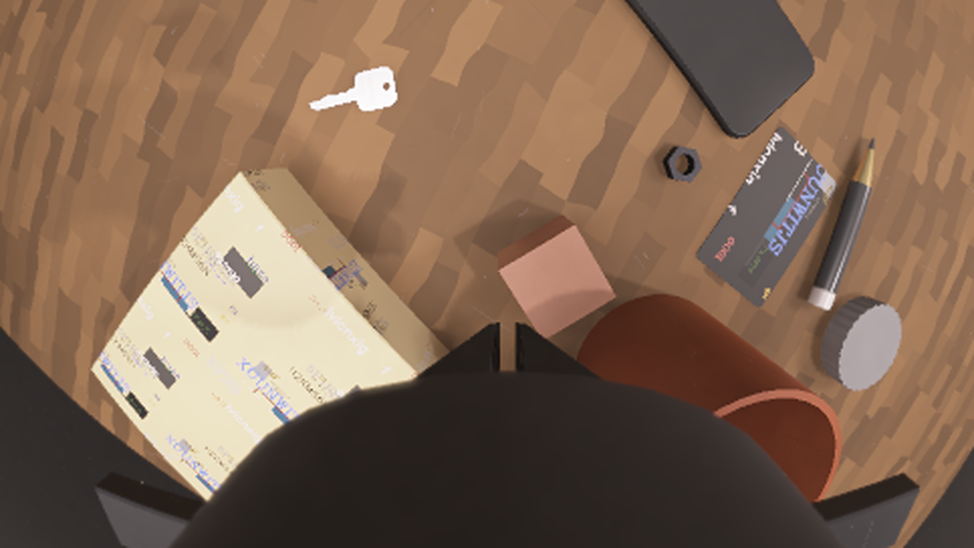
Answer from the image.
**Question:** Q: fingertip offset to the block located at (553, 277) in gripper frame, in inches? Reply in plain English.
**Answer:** The gripper-frame move from the fingertips to the block located at (553, 277) is 0.7 in to the right, 0.3 in up and 1.9 in forward.

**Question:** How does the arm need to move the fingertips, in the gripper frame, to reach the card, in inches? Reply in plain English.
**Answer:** The move that takes the tool tip to the card, in its own frame, is 5.5 in to the right, 1.1 in up and 3.5 in forward.

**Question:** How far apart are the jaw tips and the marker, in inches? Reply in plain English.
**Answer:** Distance from the claw tips to the marker is estimated at 8.0 in.

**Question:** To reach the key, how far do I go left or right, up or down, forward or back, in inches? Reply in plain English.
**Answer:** The arm brings its fingertips to the key by translating the gripper 2.6 in to the left, 3.5 in up and 3.1 in forward.

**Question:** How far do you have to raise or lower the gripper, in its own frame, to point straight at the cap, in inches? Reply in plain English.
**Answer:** For the arm to point straight at the cap, its up/down shift in the gripper's own frame is 1.8 in down.

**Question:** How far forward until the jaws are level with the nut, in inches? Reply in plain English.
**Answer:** Depth-wise, along the approach, the nut lies in front of the fingers by 3.2 in.

